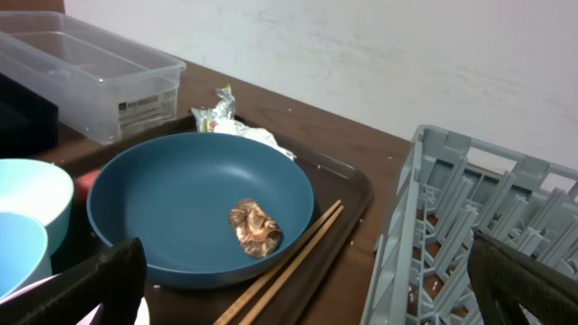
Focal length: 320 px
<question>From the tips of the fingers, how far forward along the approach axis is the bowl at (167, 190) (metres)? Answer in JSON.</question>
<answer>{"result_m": 0.223}</answer>
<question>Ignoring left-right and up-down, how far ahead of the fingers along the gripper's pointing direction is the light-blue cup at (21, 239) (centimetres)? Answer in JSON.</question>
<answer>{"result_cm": 8.1}</answer>
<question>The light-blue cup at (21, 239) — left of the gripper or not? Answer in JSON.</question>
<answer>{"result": true}</answer>
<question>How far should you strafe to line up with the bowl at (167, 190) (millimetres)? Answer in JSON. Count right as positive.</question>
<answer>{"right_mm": -152}</answer>
